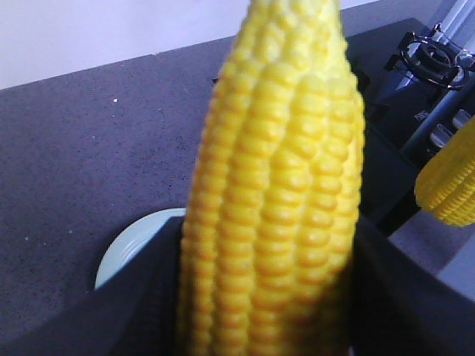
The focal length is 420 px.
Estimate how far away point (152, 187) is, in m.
0.581
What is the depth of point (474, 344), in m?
0.065
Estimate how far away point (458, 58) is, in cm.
101.1
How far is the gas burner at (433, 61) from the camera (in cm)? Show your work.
Real span ≈ 17.7 cm
Endpoints: (403, 39), (463, 83)
Span in pixels = √((463 - 403)² + (83 - 39)²) = 74 px
Distance = focal length × real span / span in pixels = 420 × 17.7 / 74 = 100.5 cm
